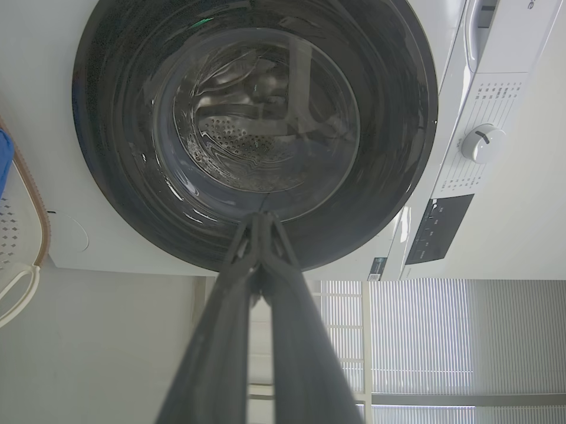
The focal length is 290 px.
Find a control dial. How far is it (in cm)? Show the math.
Pixel: (481, 146)
Edges: (472, 160), (494, 127)
Span in the image = √((494 - 472)² + (160 - 127)²) = 40 px
Physical span ≈ 5.7 cm
Distance from the camera = focal length · physical span / span in the image = 290 · 5.7 / 40 = 41.3 cm
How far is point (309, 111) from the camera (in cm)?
44.8
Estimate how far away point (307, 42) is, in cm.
37.8
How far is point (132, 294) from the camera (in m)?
1.053
